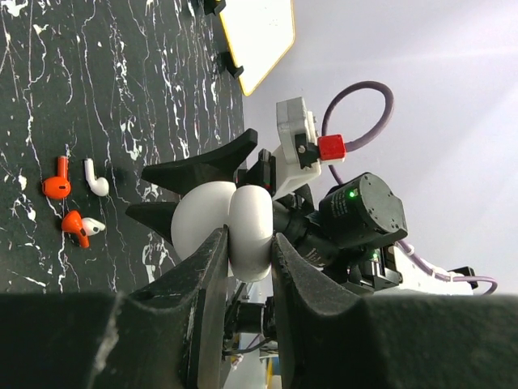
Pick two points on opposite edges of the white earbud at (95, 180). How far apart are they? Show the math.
Actual span ≈ 3.0 cm
Opposite edges: (84, 164), (105, 194)
Apparent span = √((105 − 84)² + (194 − 164)²) = 37 px
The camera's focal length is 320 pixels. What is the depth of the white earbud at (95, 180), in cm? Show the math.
Depth = focal length × actual span / apparent span = 320 × 3.0 / 37 = 25.9 cm
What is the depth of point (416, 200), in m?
0.813
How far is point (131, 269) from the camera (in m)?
0.315
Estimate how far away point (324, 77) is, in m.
0.809
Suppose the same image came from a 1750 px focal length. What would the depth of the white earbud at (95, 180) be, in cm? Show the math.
Depth = focal length × actual span / apparent span = 1750 × 3.0 / 37 = 141.9 cm
